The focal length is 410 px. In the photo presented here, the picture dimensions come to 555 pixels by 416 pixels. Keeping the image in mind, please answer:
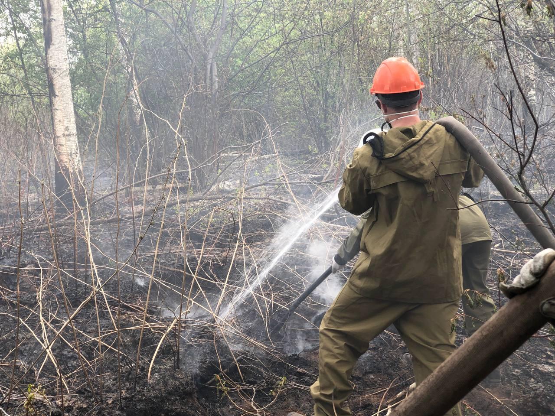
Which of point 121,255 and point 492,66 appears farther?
point 121,255

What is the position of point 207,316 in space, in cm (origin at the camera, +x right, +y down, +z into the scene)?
(-62, 97, 365)

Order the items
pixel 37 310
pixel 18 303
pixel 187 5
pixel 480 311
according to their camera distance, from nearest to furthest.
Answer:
pixel 18 303
pixel 480 311
pixel 37 310
pixel 187 5

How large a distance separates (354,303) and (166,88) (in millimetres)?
7430

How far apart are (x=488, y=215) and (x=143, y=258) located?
184 inches

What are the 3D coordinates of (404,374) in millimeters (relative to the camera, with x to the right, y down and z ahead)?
(940, 1232, 3041)

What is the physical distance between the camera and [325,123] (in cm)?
882

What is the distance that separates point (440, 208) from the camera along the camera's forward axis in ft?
6.62

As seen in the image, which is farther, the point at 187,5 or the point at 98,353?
the point at 187,5

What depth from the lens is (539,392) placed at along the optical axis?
2.69m

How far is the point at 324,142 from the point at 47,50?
5377mm

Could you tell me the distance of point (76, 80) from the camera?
8.66 m

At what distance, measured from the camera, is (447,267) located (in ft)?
6.72

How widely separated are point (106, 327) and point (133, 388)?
3.14ft

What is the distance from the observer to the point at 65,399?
8.22 feet

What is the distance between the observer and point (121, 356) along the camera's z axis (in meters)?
3.04

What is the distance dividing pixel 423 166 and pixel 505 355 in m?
1.19

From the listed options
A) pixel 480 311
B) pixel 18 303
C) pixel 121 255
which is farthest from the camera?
pixel 121 255

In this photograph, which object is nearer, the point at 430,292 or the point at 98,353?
the point at 430,292

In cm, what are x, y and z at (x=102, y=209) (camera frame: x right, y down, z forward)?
(-269, 2, 630)

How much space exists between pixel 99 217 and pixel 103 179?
539 centimetres

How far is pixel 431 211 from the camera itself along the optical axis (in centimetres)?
201

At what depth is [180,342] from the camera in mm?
3303
